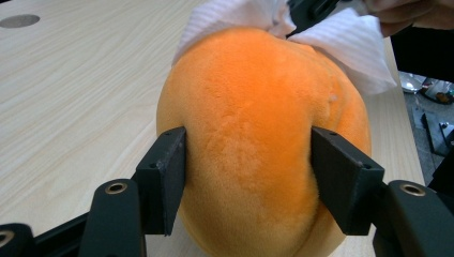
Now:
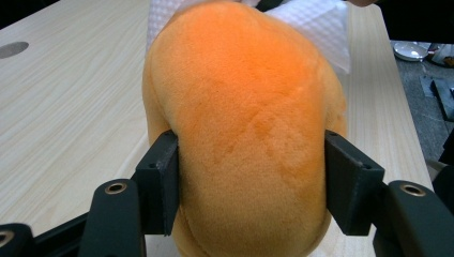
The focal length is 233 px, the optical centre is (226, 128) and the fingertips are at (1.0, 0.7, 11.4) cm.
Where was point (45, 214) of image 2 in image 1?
[42, 187]
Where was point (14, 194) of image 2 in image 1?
[11, 163]
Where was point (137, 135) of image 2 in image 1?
[144, 121]
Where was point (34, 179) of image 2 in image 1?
[34, 150]
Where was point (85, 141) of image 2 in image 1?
[90, 120]
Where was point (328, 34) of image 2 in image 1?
[358, 48]
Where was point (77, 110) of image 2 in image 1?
[85, 89]
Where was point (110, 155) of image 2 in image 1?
[115, 137]
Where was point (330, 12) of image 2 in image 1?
[357, 27]
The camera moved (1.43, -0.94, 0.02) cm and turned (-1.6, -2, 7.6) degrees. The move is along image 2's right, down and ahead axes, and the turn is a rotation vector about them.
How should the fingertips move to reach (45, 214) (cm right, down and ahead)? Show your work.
Match in image 1: (42, 187)
Lens distortion: small
With the camera's turn undone = (42, 187) rotated by (1.6, 2, -7.6) degrees = (65, 201)
Disparity in x = 65 - 45 = 20 px
Pixels from centre = 65 - 226 = -161 px
Depth = (focal length * move right - pixels from centre * move ahead) / disparity = (233 * 1.43 - (-161) * 0.02) / 20 = (333.19 - (-3.22)) / 20 = 336.41 / 20 = 16.8 cm
Right of the camera: about -13.2 cm
Down from the camera: about 6.3 cm
Offset = (right, down, depth) - fingertips = (-13.2, 6.3, 16.8) - (1.0, 0.7, 11.4) = (-14.2, 5.6, 5.4) cm
Would the fingertips close on that exact spot? no
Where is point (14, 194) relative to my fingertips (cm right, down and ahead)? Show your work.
Match in image 1: (11, 163)
Lens distortion: small
With the camera's turn undone = (11, 163) rotated by (1.6, 2, -7.6) degrees = (32, 182)
Disparity in x = 32 - 14 = 18 px
Pixels from centre = 32 - 226 = -194 px
Depth = (focal length * move right - pixels from centre * move ahead) / disparity = (233 * 1.43 - (-194) * 0.02) / 18 = (333.19 - (-3.88)) / 18 = 337.07 / 18 = 18.7 cm
Right of the camera: about -17.2 cm
Down from the camera: about 5.3 cm
Offset = (right, down, depth) - fingertips = (-17.2, 5.3, 18.7) - (1.0, 0.7, 11.4) = (-18.2, 4.6, 7.3) cm
Would the fingertips close on that exact spot? no
